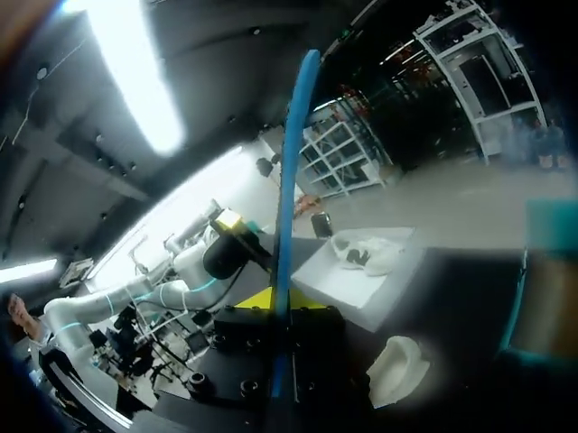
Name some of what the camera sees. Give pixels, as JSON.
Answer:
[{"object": "insole", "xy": [289, 180]}]

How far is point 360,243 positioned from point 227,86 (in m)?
3.70

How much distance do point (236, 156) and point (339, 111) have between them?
289.5cm

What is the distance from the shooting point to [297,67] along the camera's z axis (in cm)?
286.6

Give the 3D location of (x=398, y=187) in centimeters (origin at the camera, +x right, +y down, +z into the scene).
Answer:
(192.3, -50.8, 272.3)

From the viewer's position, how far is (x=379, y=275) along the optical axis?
518mm

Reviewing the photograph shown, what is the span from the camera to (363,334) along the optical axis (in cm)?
37.6

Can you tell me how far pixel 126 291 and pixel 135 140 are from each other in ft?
10.40

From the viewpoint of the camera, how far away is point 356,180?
409.7 centimetres

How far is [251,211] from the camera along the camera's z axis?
185.00 inches

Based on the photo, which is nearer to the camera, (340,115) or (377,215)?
(377,215)

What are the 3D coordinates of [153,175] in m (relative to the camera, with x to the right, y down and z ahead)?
(-3.265, -1.065, 3.919)

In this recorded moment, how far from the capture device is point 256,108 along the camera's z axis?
173.13 inches

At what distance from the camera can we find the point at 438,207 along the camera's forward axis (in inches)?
62.53

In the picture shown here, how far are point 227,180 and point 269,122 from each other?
2.09 metres

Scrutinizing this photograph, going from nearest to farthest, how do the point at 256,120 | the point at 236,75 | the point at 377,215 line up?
the point at 377,215, the point at 236,75, the point at 256,120

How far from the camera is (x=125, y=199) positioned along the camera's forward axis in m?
3.66

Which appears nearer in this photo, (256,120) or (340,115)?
(340,115)
